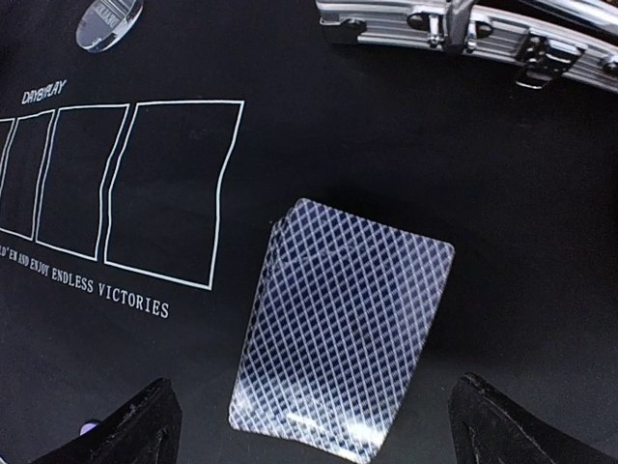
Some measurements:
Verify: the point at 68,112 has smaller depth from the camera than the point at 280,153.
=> No
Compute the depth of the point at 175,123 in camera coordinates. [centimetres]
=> About 15.7cm
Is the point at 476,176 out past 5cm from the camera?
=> Yes
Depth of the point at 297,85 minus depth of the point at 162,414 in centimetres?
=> About 6.5cm
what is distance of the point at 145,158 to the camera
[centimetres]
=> About 15.9cm
